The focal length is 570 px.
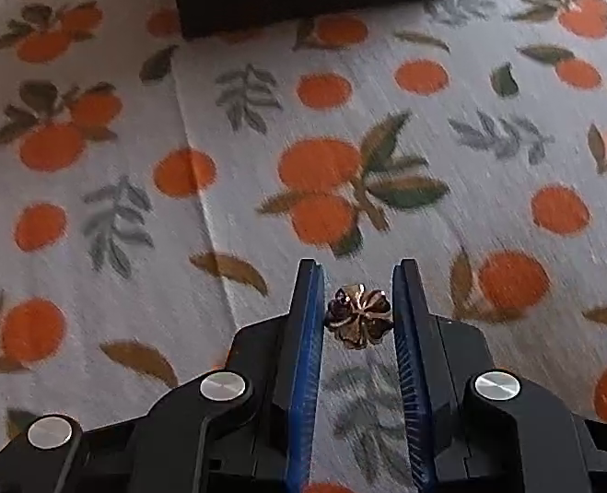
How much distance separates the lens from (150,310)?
15.9 cm

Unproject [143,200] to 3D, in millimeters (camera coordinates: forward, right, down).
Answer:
(180, -52, -14)

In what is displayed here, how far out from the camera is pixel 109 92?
20.9 centimetres

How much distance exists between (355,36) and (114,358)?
0.161m

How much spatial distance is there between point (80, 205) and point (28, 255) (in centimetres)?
2.5

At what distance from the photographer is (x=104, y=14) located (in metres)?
0.240

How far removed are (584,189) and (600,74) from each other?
7.0 cm

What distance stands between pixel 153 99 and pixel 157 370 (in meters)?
0.108

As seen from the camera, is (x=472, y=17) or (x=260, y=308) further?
(x=472, y=17)

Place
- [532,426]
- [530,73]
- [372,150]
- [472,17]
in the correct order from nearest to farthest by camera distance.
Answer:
1. [532,426]
2. [372,150]
3. [530,73]
4. [472,17]

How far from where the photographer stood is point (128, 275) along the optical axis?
0.542ft

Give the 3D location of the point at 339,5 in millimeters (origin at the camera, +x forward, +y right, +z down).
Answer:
(232, 15, -105)

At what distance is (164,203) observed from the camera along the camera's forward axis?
0.180 metres

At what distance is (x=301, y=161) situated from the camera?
0.188 meters

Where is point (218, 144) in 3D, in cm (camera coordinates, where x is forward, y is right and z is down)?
(19.4, -3.0, -3.5)

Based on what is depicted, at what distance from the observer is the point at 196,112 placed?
0.202 metres

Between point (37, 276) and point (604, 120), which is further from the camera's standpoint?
point (604, 120)

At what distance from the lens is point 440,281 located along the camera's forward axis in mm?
162

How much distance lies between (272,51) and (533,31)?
0.120 m

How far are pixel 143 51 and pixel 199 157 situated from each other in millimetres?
69

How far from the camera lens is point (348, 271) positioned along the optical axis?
16.5 centimetres

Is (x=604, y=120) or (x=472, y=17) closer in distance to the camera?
(x=604, y=120)

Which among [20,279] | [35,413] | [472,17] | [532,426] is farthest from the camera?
[472,17]
